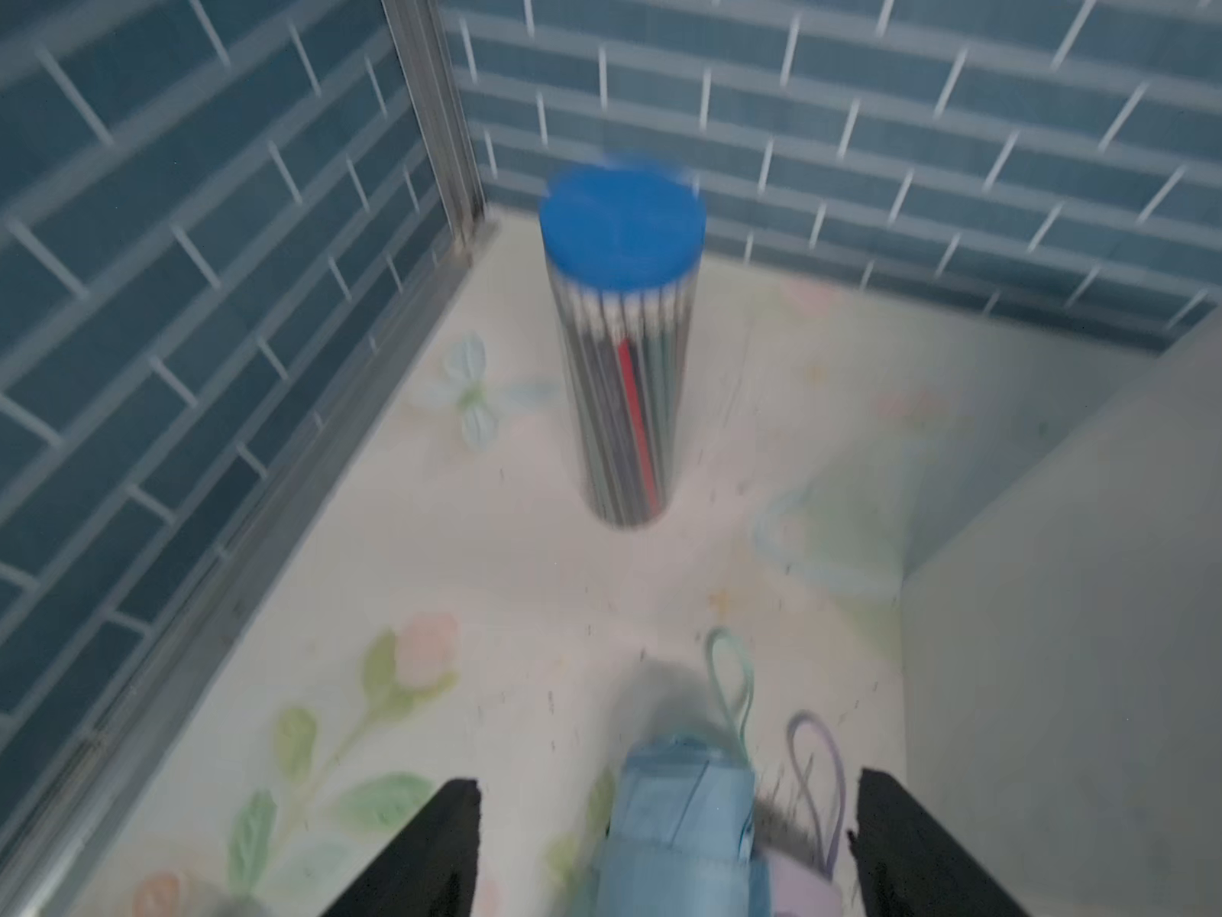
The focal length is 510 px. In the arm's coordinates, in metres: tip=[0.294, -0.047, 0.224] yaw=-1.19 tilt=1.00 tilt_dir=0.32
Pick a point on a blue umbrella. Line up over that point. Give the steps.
Blue umbrella: pixel (680, 824)
Where the gripper would land: (633, 801)
Error right in the image ≈ 0.020 m
Error up in the image ≈ -0.008 m
Image right, in the arm's axes = (cos(yaw), sin(yaw)) = (cos(-1.19), sin(-1.19)) = (0.372, -0.928)
Image up, in the arm's axes = (-sin(yaw), cos(yaw)) = (0.928, 0.372)
Move = error right × image right + error up × image up = 0.020 × (0.372, -0.928) + (-0.008) × (0.928, 0.372) = (0.000, -0.022) m
Target = tip + move = (0.294, -0.047) + (0.000, -0.022) = (0.294, -0.069) m
Distance to move = √(0.000² + (-0.022)²) = 0.022 m
Lined up before moving (within 0.02 m)? 0.022 ≥ 0.02, so no
